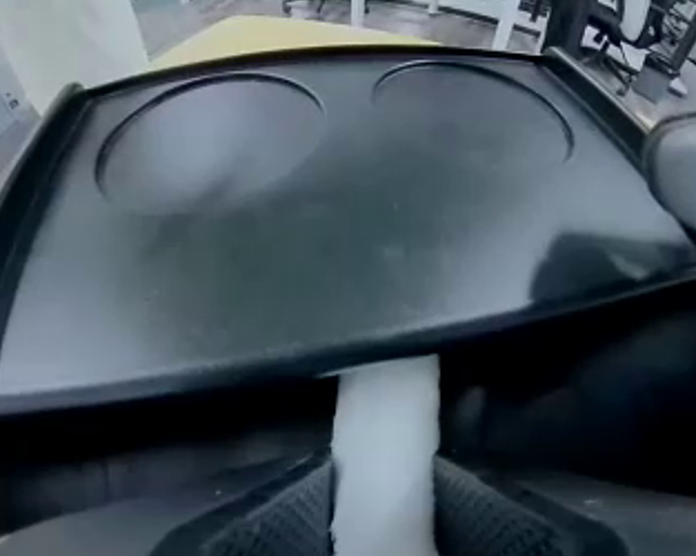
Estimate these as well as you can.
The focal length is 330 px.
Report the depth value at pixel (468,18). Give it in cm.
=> 227.4
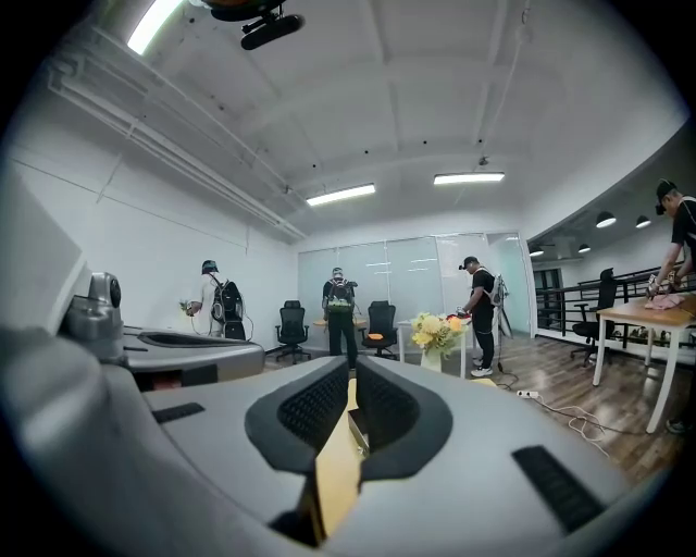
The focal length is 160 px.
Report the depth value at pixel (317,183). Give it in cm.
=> 306.0
